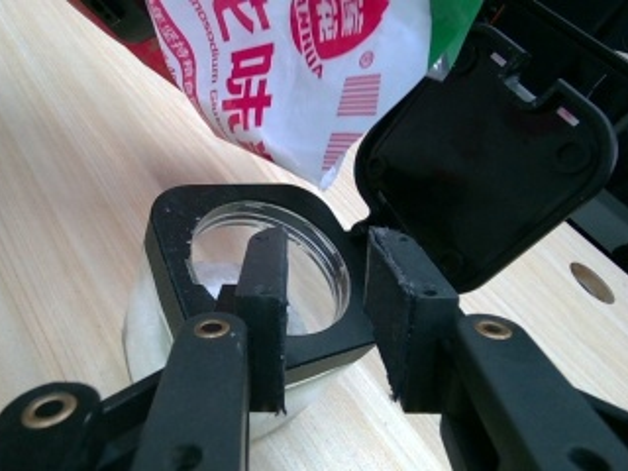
Input: How far is it from the point at [572, 120] over to the point at [430, 85], in mm?
Output: 50 millimeters
Input: How far is the point at [430, 85] from me, looking through this camera, in mm?
Output: 155 millimeters
Input: Could you estimate how far the point at [26, 214] is from the camera, in mm?
Output: 205 millimeters
Input: Camera distance of the point at [48, 120], in mm?
Output: 254 millimeters
Input: Looking at this photo, what's the depth of the point at [572, 120], in mm?
Output: 120 millimeters
Input: Distance of the point at [468, 326] from the lens, in mm?
Output: 72 millimeters
Input: Which is farther out, the point at [538, 340] or the point at [267, 189]?
Output: the point at [538, 340]
